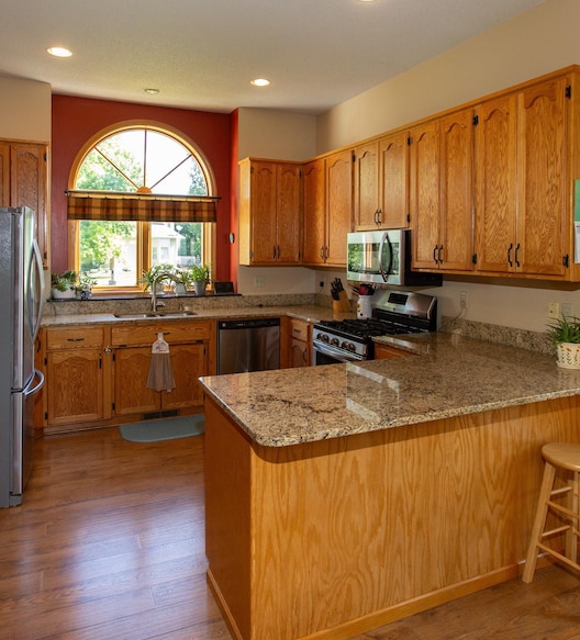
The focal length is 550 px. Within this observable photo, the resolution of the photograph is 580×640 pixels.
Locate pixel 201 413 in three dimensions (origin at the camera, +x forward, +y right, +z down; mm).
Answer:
(4876, -786, 830)

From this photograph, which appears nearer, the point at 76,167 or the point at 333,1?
the point at 333,1

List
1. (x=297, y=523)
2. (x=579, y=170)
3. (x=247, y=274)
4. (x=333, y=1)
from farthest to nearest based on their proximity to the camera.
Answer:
(x=247, y=274) > (x=333, y=1) > (x=579, y=170) > (x=297, y=523)

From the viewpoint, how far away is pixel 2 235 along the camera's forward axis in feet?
9.80

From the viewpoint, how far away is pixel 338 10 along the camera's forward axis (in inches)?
123

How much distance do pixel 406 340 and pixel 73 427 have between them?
272 cm

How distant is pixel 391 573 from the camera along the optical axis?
7.00 ft

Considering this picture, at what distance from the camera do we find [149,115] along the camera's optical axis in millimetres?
5193

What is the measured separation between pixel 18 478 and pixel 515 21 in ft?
12.6

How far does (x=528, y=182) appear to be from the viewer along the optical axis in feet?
9.07

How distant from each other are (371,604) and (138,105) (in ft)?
15.3

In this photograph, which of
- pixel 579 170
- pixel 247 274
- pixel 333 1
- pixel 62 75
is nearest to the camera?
pixel 579 170

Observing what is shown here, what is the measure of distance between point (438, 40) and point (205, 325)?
109 inches

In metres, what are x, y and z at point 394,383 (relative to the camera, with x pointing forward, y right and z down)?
(2.35, 0.44, 0.27)

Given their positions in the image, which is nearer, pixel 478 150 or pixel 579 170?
pixel 579 170

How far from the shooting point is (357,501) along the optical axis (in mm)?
2039

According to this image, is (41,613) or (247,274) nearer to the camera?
(41,613)

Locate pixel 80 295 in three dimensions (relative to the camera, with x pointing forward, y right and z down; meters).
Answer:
(4.87, -1.86, -0.21)

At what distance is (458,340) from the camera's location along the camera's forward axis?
3512 mm

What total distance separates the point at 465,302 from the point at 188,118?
130 inches

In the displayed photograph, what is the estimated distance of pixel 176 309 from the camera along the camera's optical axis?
5.16m

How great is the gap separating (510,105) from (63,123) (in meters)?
3.80

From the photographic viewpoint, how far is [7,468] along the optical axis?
122 inches
